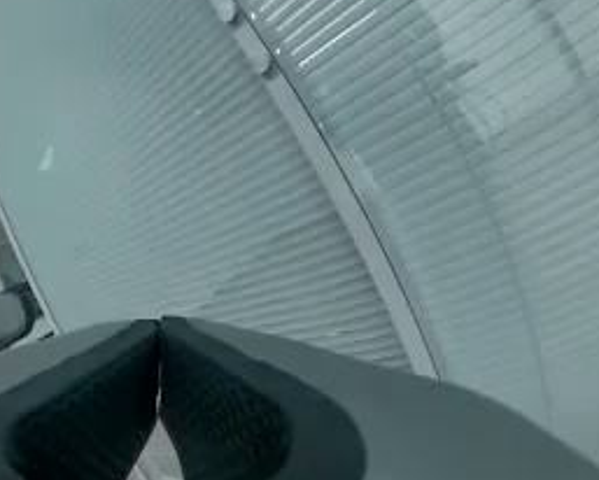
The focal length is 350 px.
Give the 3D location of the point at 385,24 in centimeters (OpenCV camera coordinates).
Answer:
(13.2, -27.3, 43.0)

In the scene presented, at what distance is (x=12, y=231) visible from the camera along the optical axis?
0.961 m

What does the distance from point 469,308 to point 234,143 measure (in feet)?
1.473

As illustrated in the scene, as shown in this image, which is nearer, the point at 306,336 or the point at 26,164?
the point at 306,336

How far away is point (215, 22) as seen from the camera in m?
0.480

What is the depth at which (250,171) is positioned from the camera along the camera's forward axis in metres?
0.576

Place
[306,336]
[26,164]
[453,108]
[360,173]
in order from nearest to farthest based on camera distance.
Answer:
[453,108]
[360,173]
[306,336]
[26,164]

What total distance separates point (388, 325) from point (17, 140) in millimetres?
1041

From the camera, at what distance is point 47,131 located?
704mm

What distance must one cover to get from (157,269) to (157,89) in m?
0.396

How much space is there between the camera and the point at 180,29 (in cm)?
49.9

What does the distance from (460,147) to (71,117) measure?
77.8cm

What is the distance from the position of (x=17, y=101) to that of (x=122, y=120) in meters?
0.447

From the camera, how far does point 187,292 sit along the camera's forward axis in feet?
2.434

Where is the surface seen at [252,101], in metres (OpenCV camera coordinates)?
(-0.065, -0.214, 0.523)

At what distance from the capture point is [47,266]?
3.087 ft

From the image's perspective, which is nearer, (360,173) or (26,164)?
(360,173)

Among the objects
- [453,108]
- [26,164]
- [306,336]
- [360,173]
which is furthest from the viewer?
[26,164]

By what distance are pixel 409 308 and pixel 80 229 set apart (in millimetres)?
765

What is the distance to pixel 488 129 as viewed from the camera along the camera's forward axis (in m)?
0.454

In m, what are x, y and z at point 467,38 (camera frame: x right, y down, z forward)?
(0.229, -0.235, 0.412)

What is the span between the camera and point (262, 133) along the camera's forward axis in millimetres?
542

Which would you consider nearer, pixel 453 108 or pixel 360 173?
pixel 453 108
